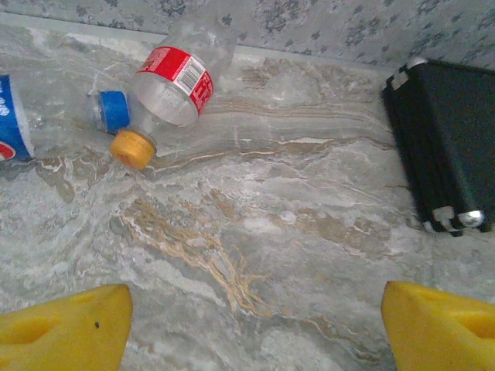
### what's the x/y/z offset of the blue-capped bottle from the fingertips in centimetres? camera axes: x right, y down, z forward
(-10.8, -9.3, 14.0)

